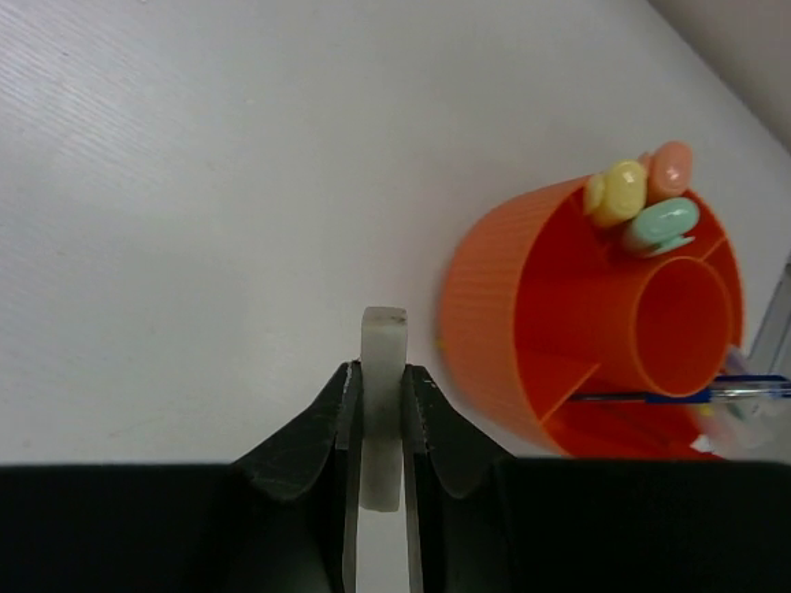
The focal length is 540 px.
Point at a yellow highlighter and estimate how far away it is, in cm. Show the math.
Pixel: (615, 195)
Opposite edges: (584, 211), (647, 178)
Span in pixels = √((647 − 584)² + (211 − 178)²) = 71 px
Real span ≈ 2.8 cm
Distance from the camera = focal length × real span ÷ span in pixels = 540 × 2.8 ÷ 71 = 21.3 cm
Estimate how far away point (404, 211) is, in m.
0.31
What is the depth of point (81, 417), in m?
0.26
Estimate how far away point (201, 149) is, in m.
0.27
